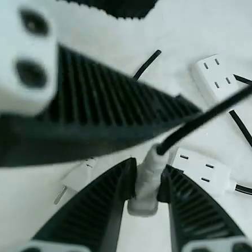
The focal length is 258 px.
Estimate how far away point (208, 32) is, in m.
0.30
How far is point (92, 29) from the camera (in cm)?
30.5
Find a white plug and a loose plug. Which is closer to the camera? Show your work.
White plug: at (142, 201), depth ≈ 12.6 cm
Loose plug: at (74, 183), depth ≈ 22.7 cm
Compare the depths: 12.6 < 22.7
Answer: white plug
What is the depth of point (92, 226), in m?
0.09
